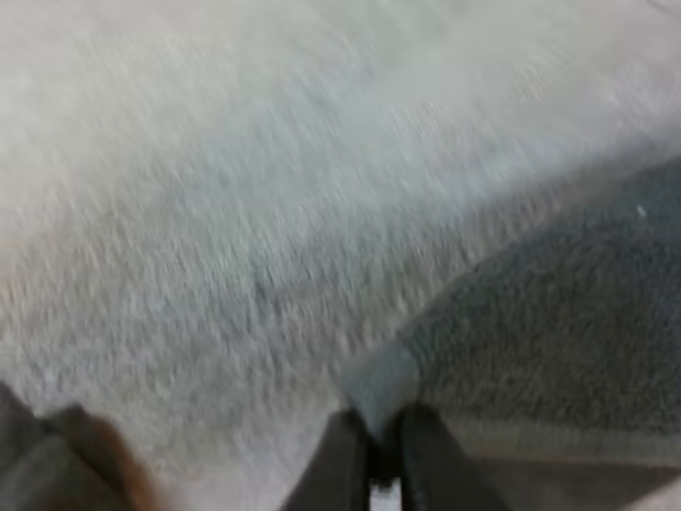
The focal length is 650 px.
**Question:** What depth does the camera see pixel x=528, y=83 at (inches)? No need to be exact.
**Answer:** 10

**Question:** Along the viewing direction, how far away is pixel x=226, y=479 (inches)? No need to be exact.
**Answer:** 9

**Question:** Tell me the distance from the viewpoint to pixel x=195, y=339. [inches] No need to be exact.
**Answer:** 9

**Question:** Camera-to-pixel x=405, y=48 range (inches)? No need to be exact.
**Answer:** 10

**Question:** Quick one: depth of pixel x=269, y=135 (inches)? No need to be exact.
**Answer:** 10

**Question:** From the camera, how far is pixel x=131, y=410 (inches)? No need to be exact.
**Answer:** 9

**Question:** Camera distance of pixel x=148, y=92 (inches)? No need to be exact.
**Answer:** 10

